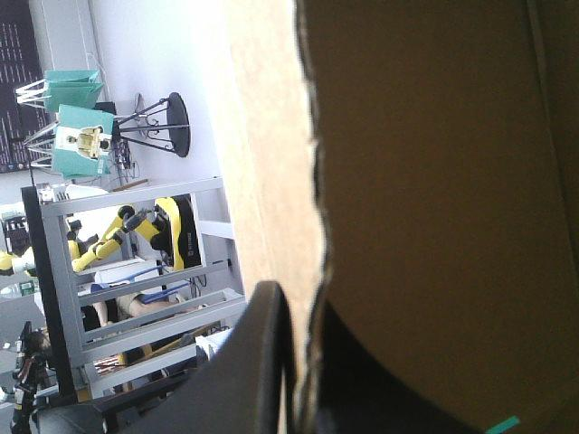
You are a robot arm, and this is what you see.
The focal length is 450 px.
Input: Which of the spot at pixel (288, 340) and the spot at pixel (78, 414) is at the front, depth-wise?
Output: the spot at pixel (288, 340)
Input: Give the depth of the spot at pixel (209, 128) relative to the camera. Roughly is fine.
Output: Close to 303 cm.
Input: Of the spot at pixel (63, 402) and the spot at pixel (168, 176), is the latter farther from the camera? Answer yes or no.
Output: Yes.
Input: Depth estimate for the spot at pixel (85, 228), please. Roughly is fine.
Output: I'd estimate 345 cm.
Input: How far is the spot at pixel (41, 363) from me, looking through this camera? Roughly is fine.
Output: It's roughly 200 cm from the lens.
